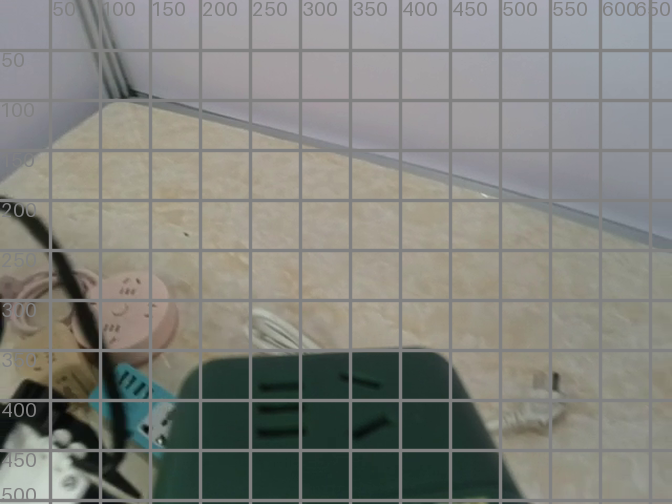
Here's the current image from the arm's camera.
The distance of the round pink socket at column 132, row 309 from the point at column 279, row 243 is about 173 mm.
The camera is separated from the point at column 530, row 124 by 561 mm.
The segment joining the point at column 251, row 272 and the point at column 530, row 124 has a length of 344 mm.
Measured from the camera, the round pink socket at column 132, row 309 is 494 mm away.
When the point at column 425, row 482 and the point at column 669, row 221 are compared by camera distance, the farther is the point at column 669, row 221.
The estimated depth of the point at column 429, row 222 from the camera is 585 mm.
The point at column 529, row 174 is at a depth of 606 mm.
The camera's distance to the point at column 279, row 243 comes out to 582 mm.
